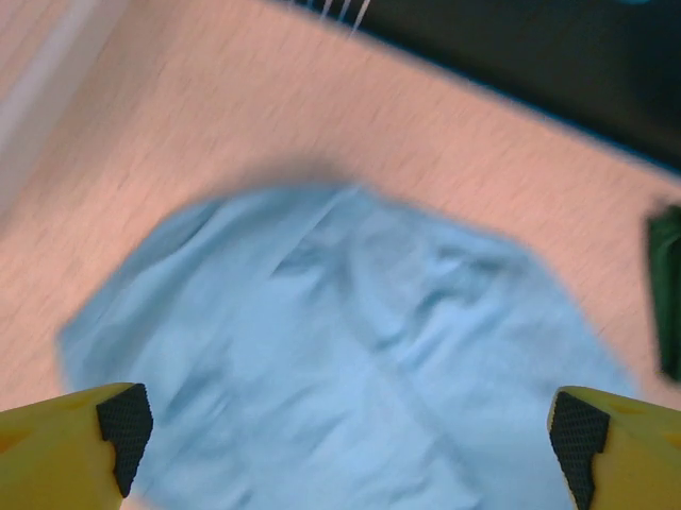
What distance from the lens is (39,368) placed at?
0.891ft

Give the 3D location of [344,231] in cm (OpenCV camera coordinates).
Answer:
(0.3, -2.1, 37.1)

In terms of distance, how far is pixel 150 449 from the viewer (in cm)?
27.6

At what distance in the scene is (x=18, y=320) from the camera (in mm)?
276

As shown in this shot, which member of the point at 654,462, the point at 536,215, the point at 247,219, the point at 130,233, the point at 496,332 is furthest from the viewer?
the point at 536,215

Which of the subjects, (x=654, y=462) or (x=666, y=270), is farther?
(x=666, y=270)

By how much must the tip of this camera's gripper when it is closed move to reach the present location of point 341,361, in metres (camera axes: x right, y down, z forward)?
(-0.001, 0.052, 0.241)

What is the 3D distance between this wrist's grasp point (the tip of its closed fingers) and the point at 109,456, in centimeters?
4.8

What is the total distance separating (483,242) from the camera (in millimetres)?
415

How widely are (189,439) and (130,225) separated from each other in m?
0.164

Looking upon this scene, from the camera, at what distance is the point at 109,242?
0.308m

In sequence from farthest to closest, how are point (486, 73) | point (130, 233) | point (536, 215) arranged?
point (486, 73), point (536, 215), point (130, 233)

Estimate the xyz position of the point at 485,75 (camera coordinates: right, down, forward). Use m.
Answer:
(0.172, -0.212, 0.488)

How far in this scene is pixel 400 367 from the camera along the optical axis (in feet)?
1.144

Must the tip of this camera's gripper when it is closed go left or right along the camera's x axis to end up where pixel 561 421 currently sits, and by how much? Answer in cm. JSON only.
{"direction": "right", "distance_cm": 4.6}

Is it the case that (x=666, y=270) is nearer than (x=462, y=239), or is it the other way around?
(x=462, y=239)

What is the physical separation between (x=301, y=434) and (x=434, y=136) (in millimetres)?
318

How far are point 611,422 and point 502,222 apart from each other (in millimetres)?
385

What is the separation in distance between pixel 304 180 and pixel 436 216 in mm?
134

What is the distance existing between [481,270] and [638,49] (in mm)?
285

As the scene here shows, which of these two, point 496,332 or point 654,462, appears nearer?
point 654,462

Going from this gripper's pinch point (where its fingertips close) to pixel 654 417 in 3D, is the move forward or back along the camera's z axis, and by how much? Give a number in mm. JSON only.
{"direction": "back", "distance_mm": 21}

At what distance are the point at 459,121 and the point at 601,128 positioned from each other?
0.213m

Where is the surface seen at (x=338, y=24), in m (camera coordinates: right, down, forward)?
(-0.002, -0.254, 0.454)

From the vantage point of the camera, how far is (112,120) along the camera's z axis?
33.8 cm

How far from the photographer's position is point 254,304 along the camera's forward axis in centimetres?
32.8

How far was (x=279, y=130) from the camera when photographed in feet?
1.259
